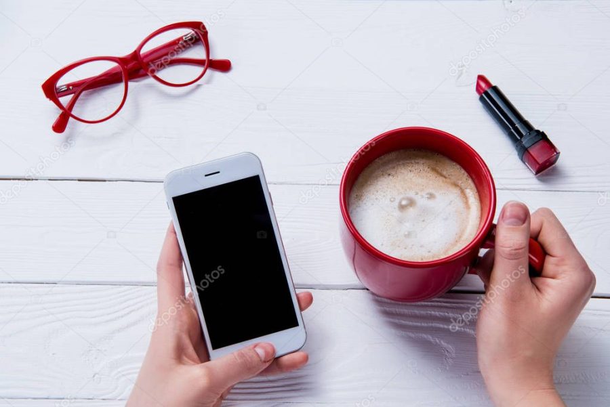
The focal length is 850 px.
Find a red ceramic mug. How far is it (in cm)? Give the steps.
Location: (428, 271)
Endpoints: (410, 300), (432, 129)
Apparent size = sqrt((432 - 410)^2 + (300 - 129)^2) = 172 px
Real size: about 11.1 cm
Distance from the camera = focal length * real size / apparent size = 850 * 11.1 / 172 = 54.9 cm
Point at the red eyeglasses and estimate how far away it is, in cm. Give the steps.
Location: (115, 72)
Endpoints: (53, 102), (209, 43)
Apparent size = sqrt((209 - 53)^2 + (102 - 43)^2) = 167 px
Real size: about 13.1 cm
Distance from the camera = focal length * real size / apparent size = 850 * 13.1 / 167 = 66.7 cm
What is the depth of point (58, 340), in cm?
63.1
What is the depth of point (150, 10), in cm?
68.4
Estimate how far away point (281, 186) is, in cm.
64.7
